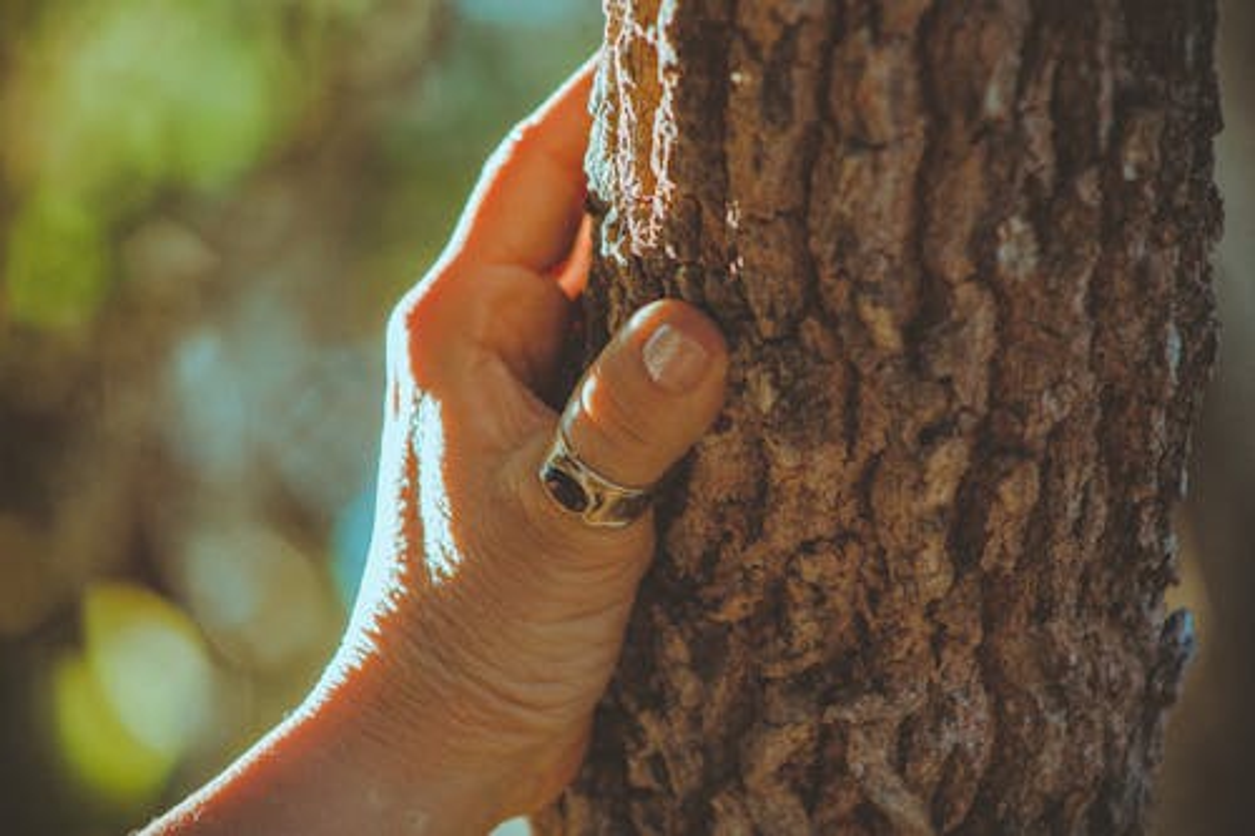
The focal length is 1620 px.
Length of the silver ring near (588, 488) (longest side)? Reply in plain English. The longest side of the silver ring near (588, 488) is approximately 2.0 cm.
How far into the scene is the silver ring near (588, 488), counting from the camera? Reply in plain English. In camera coordinates, the silver ring near (588, 488) has a depth of 29.9 cm.
